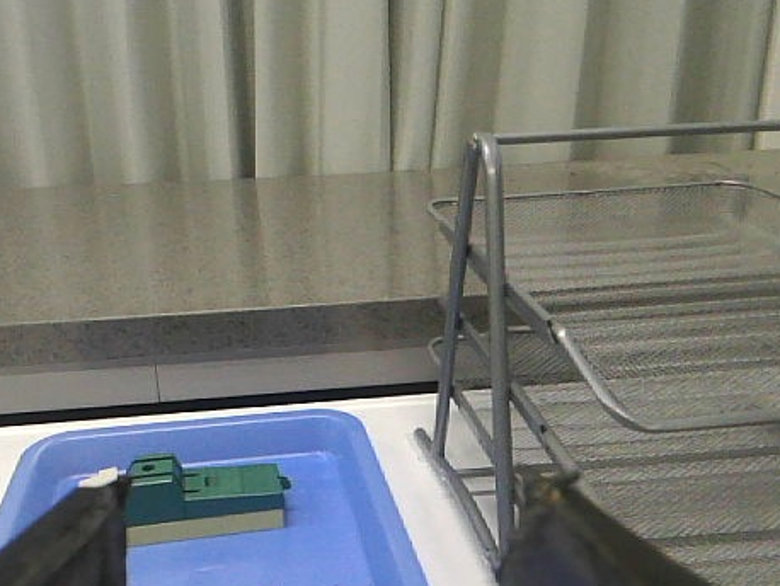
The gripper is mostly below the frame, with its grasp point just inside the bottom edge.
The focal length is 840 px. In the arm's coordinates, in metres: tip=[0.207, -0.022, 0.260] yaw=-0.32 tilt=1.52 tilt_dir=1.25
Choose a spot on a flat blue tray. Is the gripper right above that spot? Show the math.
Flat blue tray: pixel (404, 566)
Spot straight below the gripper: below the picture
Error right in the picture ≈ 0.058 m
Error up in the picture ≈ 0.306 m
Picture right, in the arm's axes = (cos(yaw), sin(yaw)) = (cos(-0.32), sin(-0.32)) = (0.949, -0.315)
Picture up, in the arm's axes = (-sin(yaw), cos(yaw)) = (0.315, 0.949)
Move = error right × picture right + error up × picture up = 0.058 × (0.949, -0.315) + 0.306 × (0.315, 0.949) = (0.151, 0.272) m
New position = tip + move = (0.207, -0.022) + (0.151, 0.272) = (0.358, 0.250) m
Distance to move = √(0.151² + 0.272²) = 0.311 m
Lined up (within 0.02 m)? 0.311 ≥ 0.02, so no
